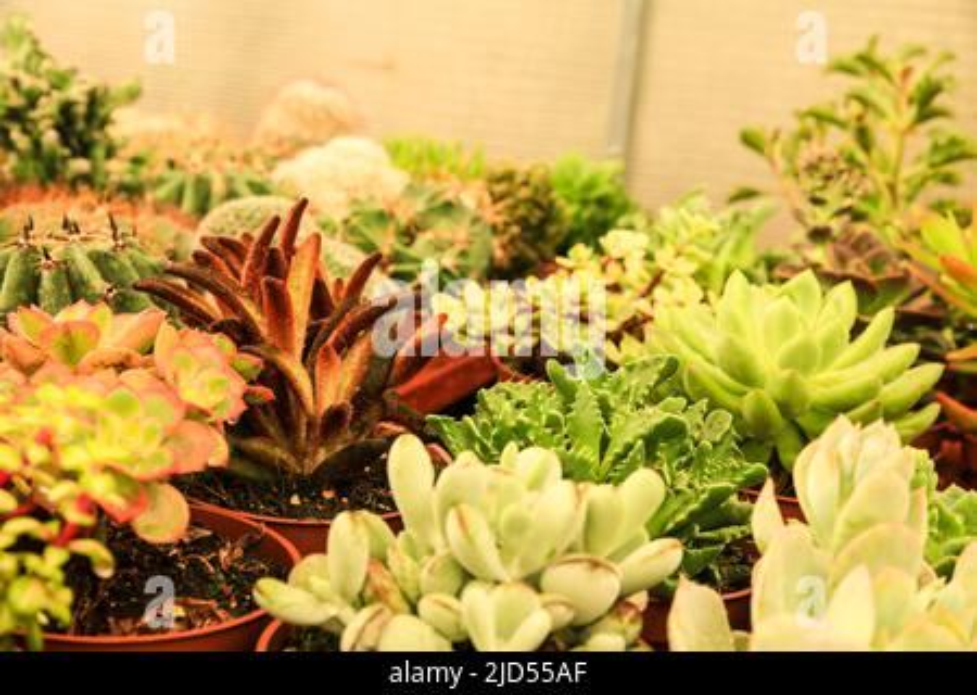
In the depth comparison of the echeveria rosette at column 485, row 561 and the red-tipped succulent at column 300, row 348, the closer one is the echeveria rosette.
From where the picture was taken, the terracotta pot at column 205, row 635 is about 0.469 metres away.
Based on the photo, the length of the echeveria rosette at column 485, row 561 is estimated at 0.101 metres.
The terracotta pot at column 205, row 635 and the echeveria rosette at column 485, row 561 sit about 0.076 metres from each other.
